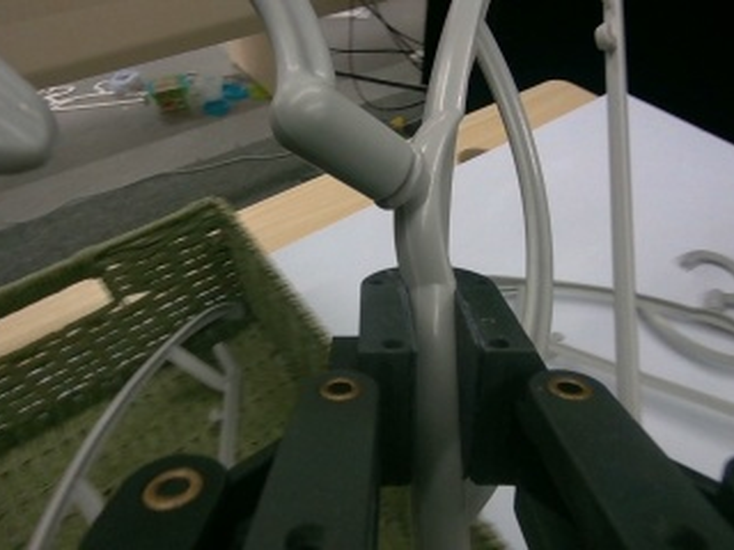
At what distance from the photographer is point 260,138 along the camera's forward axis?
6.148 ft

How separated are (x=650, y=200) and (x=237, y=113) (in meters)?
1.785

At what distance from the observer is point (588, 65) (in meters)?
1.291

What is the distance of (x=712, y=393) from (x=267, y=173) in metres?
1.556

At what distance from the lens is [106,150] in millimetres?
1842

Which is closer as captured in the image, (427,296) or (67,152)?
(427,296)

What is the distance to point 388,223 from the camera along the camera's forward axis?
19.89 inches

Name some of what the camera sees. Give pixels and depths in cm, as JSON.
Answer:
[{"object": "basket", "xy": [69, 367], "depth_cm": 36.1}]

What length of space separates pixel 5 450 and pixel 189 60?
2.195m

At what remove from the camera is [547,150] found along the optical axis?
585 millimetres

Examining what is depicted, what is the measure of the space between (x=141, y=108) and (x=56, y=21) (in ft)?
2.313

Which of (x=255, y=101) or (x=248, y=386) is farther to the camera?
(x=255, y=101)

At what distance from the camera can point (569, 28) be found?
128.5cm

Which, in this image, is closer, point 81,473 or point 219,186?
point 81,473

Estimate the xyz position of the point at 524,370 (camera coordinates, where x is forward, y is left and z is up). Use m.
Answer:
(0.078, -0.025, -0.015)

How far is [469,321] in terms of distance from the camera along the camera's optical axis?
3.41 inches

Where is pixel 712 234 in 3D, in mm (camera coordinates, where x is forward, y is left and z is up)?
(484, -346, 40)

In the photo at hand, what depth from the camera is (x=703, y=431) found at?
350 mm
